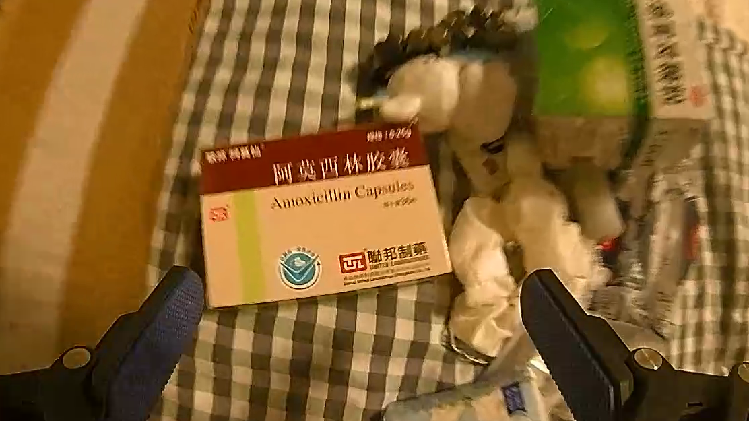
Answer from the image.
Grasp planning: width of the cardboard box @ (337, 211) in centimeters? Return JSON.
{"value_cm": 7.1}
what length is the cardboard box @ (337, 211)
(Unit: centimeters) Return JSON.
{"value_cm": 10.5}
How far back from the lens is the cardboard box @ (337, 211) in centimeters? Return JSON.
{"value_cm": 17.6}
Report the point-to-point distance between the white plush toy @ (461, 98) and the cardboard box @ (337, 211). (Unit: centimeters) Return JSON.
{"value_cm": 7.8}
